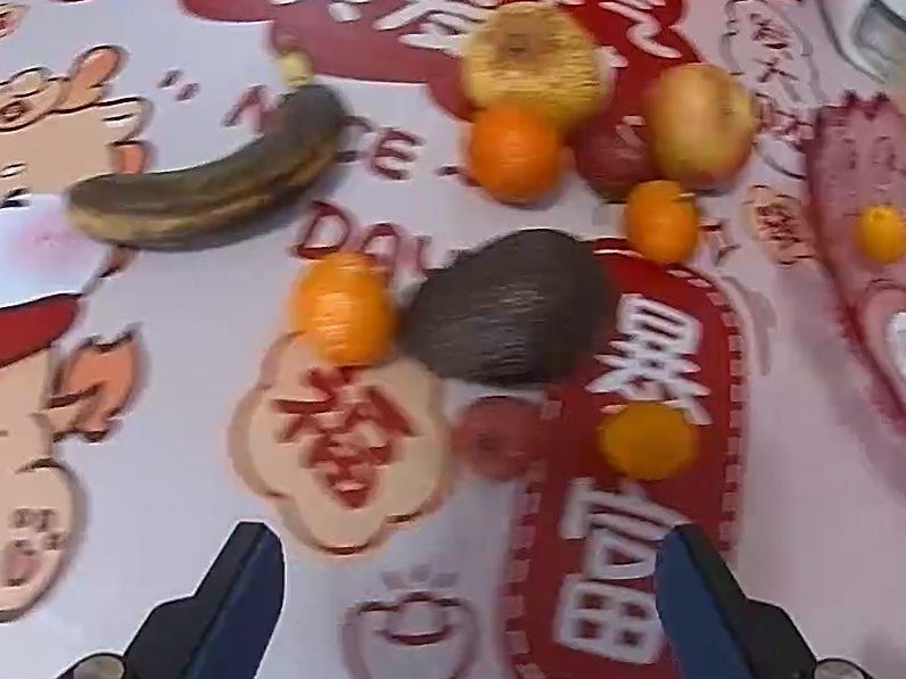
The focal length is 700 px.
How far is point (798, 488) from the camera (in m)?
0.292
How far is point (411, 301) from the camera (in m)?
0.258
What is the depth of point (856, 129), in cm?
33.9
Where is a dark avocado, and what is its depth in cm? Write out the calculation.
Location: (518, 309)
Endpoints: (405, 307), (611, 307)
Span in the image = 611 − 405 = 206 px
Physical span ≈ 7.5 cm
Depth = focal length × physical span / span in the image = 700 × 7.5 / 206 = 25.5 cm
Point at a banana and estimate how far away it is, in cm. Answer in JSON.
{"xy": [189, 206], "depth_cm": 25.2}
